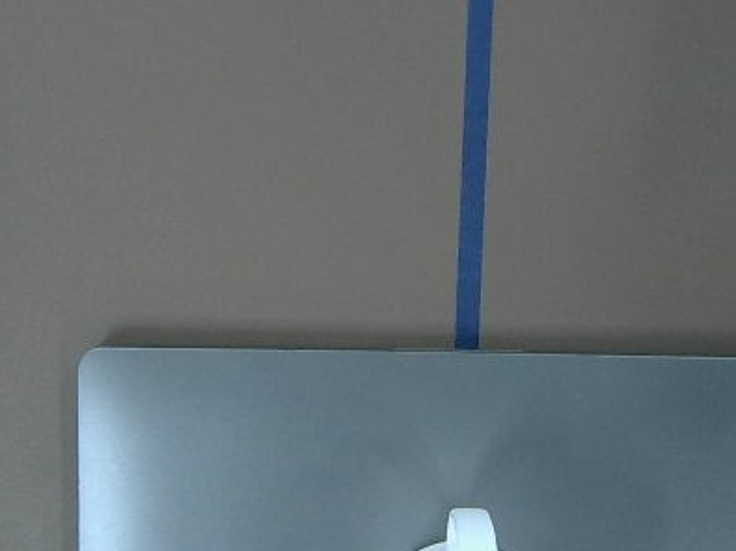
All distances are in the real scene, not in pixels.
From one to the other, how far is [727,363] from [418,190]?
140 millimetres

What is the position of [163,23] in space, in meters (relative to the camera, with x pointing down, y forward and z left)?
(-0.099, 0.338, 0.081)

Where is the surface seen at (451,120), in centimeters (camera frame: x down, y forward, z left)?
(-6.2, 34.3, -3.3)

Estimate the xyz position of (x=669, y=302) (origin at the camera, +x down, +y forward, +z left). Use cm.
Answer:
(1.1, 35.2, -12.1)

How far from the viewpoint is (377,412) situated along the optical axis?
13.69 inches

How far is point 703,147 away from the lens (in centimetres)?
34.5

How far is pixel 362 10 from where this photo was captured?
338mm

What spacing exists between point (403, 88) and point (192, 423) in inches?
6.21

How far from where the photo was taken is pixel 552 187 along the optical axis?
346 mm

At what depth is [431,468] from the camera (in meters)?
0.35

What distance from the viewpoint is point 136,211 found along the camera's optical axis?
1.135ft

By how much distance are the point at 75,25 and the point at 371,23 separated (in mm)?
117

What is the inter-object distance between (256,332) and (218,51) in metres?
0.11

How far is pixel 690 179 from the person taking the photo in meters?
0.35

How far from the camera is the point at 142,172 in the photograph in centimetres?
34.4

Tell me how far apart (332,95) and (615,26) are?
0.11 metres

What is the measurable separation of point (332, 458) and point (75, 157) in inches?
6.25

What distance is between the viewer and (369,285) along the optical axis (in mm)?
350
